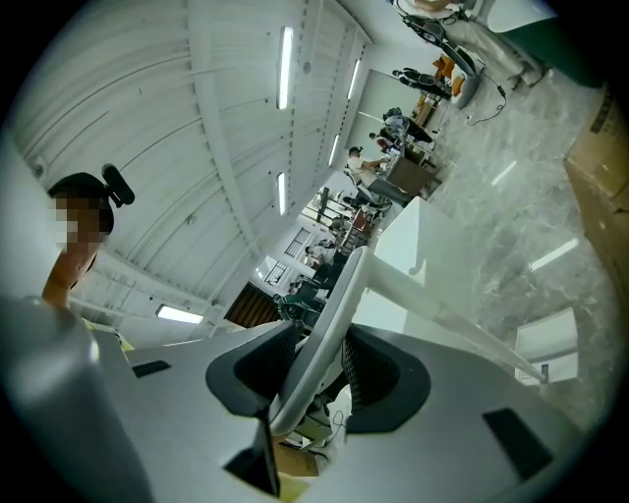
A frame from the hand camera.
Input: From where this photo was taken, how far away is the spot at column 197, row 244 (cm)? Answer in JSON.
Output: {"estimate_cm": 201.9}
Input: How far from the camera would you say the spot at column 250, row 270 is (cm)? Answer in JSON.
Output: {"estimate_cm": 384.6}
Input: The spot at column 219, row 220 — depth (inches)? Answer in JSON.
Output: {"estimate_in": 89.7}
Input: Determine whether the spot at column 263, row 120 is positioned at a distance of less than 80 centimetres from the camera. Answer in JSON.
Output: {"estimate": false}
